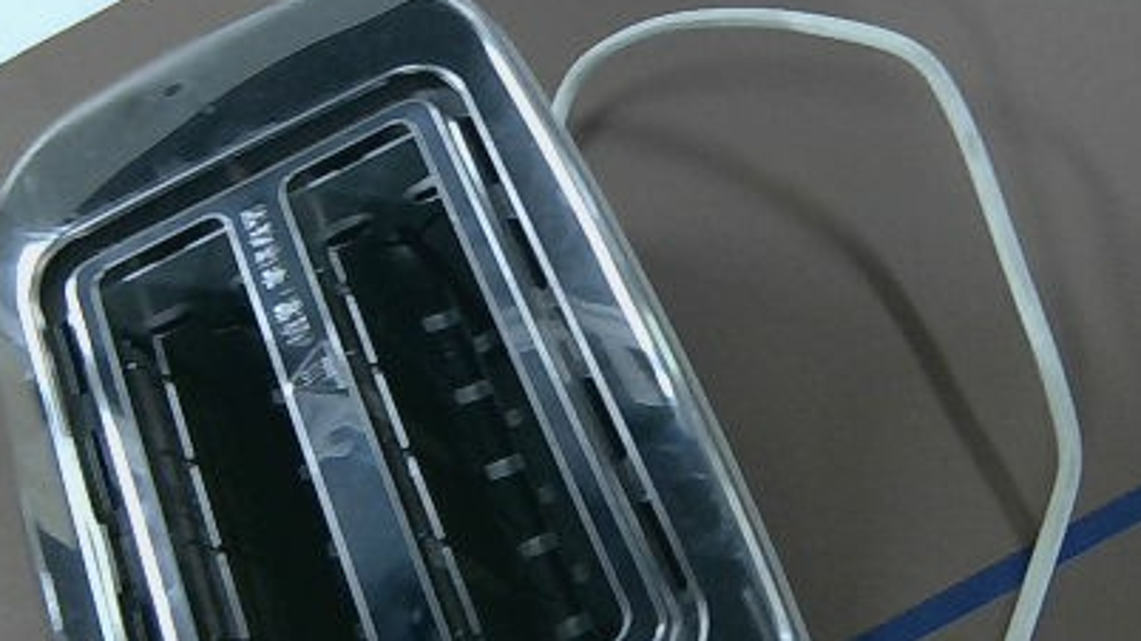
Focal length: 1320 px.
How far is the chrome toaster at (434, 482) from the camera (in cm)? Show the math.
Physical size ≈ 15.6 cm
Endpoints: (52, 624), (693, 386)
Size in the image = √((693 − 52)² + (624 − 386)²) = 684 px
Depth = focal length × physical size ÷ size in the image = 1320 × 15.6 ÷ 684 = 30.1 cm
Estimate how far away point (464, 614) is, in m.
0.291
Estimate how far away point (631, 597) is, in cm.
27.7
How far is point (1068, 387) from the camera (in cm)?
44.8
